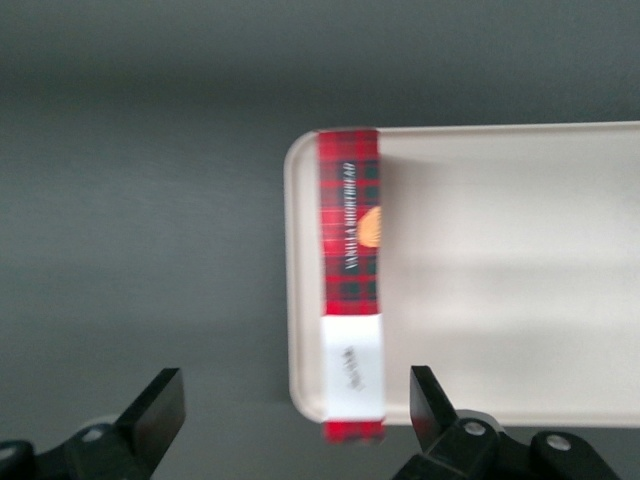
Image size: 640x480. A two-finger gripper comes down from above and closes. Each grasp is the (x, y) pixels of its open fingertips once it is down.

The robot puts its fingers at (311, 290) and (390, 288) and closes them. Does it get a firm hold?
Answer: Yes

